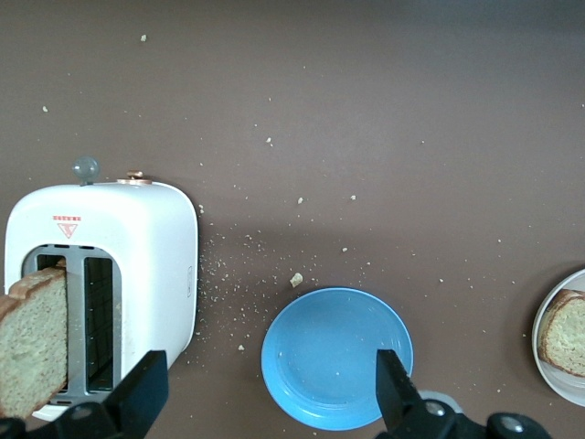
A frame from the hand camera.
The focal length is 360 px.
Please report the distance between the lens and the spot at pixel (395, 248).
About 18.3 in from the camera.
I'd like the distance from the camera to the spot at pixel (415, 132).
Close to 17.5 in.
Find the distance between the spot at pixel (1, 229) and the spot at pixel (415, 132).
That's roughly 21.7 in.
